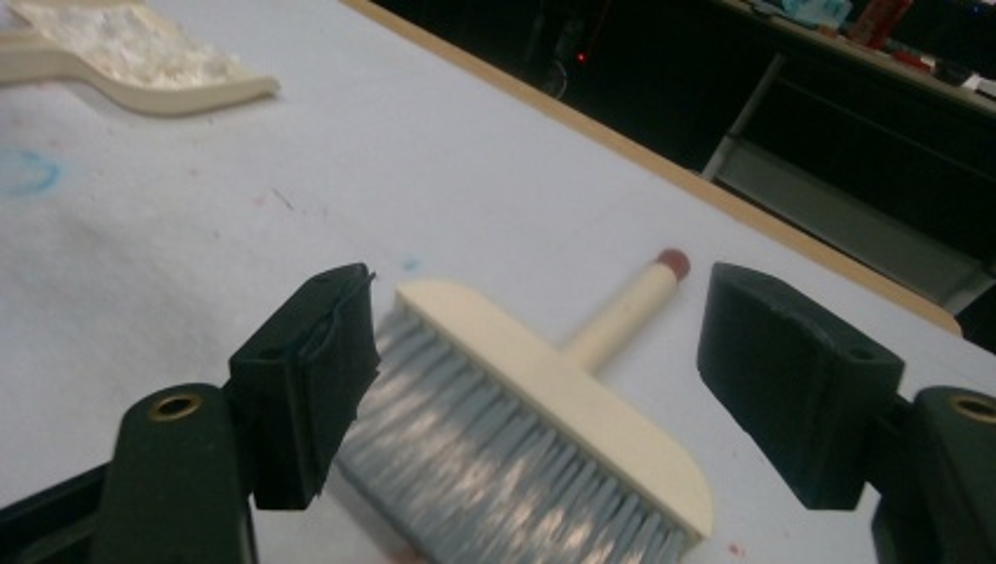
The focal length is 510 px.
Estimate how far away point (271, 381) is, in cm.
6.6
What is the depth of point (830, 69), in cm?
93.8
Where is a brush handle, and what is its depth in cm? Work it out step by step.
Pixel: (637, 301)
Edges: (616, 298), (643, 324)
Apparent size = √((643 − 616)² + (324 − 298)²) = 37 px
Physical size ≈ 2.0 cm
Depth = focal length × physical size ÷ apparent size = 510 × 2.0 ÷ 37 = 27.6 cm
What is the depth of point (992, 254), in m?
1.300
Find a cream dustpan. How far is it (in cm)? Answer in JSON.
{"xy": [97, 41], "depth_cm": 32.9}
